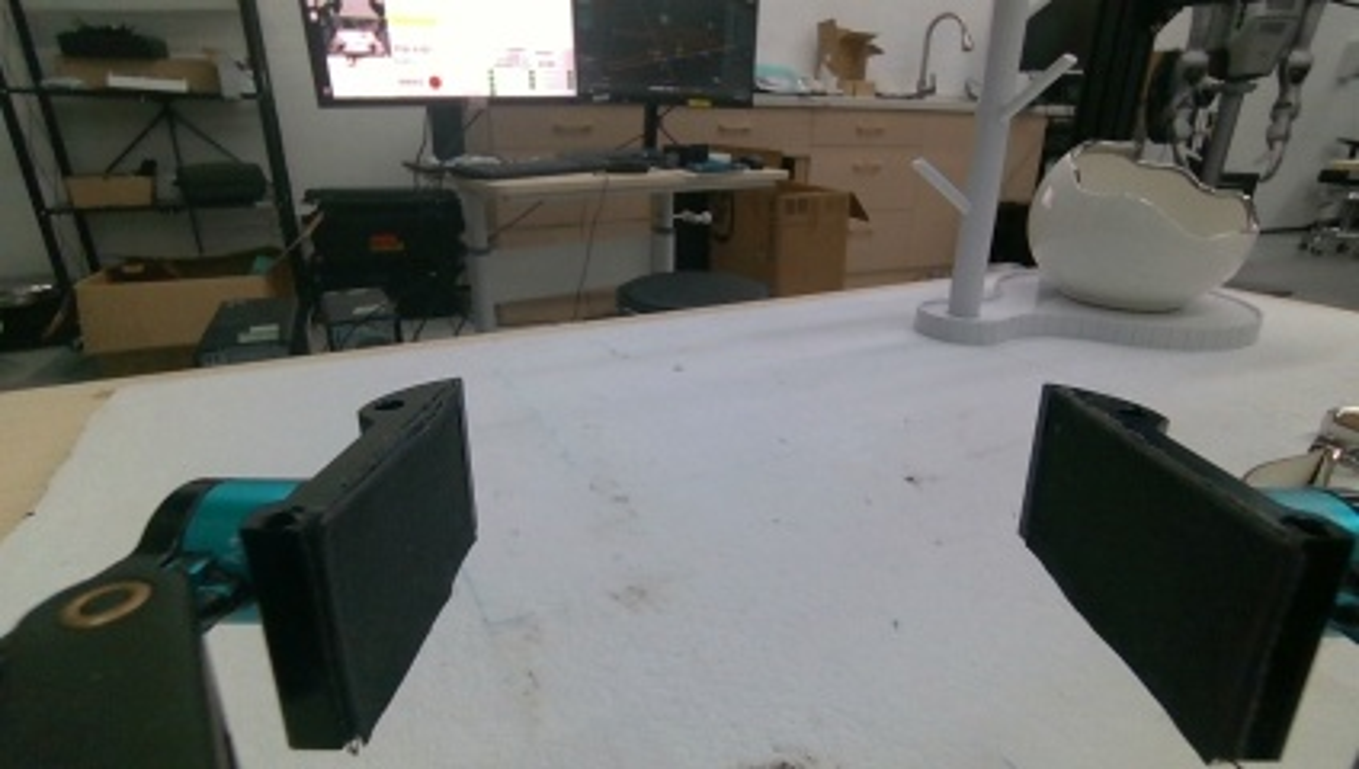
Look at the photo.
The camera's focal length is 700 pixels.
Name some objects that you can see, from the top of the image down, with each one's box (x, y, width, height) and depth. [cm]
1. computer monitor: [574, 0, 186, 106], 180.6 cm
2. computer monitor: [298, 0, 279, 106], 146.7 cm
3. cardboard box: [817, 19, 64, 77], 287.1 cm
4. cardboard box: [54, 58, 167, 35], 225.4 cm
5. wooden cabinet: [468, 103, 577, 185], 266.1 cm
6. white ceramic bowl: [1029, 141, 231, 170], 44.3 cm
7. black keyboard: [446, 157, 166, 22], 155.3 cm
8. cardboard box: [64, 176, 90, 32], 226.3 cm
9. cardboard box: [712, 183, 157, 115], 202.8 cm
10. cardboard box: [77, 247, 215, 109], 199.5 cm
11. white desk: [0, 285, 1359, 484], 24.2 cm

